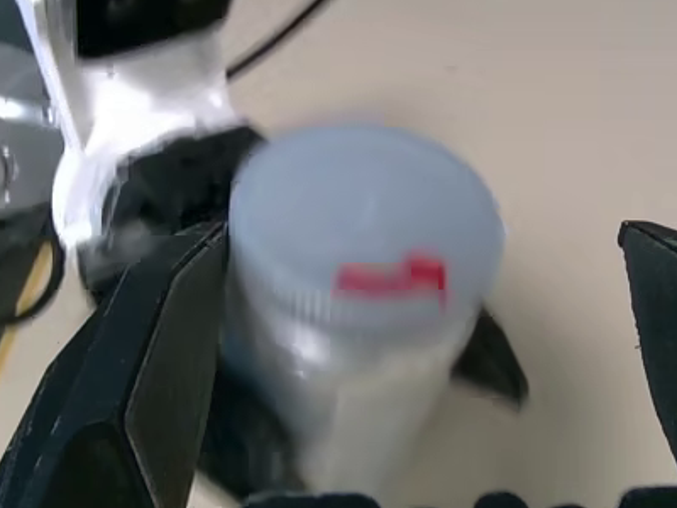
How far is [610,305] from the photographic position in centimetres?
30.8

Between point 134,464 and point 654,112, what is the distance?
0.427m

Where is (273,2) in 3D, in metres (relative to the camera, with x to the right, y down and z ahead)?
(-0.053, -0.205, 0.534)

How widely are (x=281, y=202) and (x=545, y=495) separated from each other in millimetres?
178

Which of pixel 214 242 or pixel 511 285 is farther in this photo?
pixel 511 285

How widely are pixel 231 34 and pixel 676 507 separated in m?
0.484

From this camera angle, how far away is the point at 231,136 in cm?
19.7

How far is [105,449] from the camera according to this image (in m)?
0.079

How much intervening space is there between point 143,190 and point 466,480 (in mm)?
157

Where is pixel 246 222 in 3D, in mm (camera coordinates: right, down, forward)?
(-16, -6, 119)

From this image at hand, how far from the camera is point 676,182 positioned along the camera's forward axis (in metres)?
0.370

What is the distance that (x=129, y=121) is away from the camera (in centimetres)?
19.1

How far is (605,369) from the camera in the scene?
0.927 feet

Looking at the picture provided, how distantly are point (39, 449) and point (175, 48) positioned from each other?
0.438ft

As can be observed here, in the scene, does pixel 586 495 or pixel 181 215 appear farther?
pixel 586 495

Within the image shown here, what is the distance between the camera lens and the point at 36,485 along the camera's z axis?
7.2 cm

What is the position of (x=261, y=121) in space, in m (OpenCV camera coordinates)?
(-0.047, -0.083, 0.414)

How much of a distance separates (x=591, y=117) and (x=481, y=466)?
258mm

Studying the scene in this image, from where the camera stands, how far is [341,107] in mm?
426

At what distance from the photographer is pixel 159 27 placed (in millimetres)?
167

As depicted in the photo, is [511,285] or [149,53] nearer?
[149,53]

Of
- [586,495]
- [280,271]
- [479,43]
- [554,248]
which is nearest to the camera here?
[280,271]

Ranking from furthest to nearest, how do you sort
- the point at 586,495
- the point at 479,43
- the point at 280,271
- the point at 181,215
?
the point at 479,43 > the point at 586,495 > the point at 181,215 > the point at 280,271
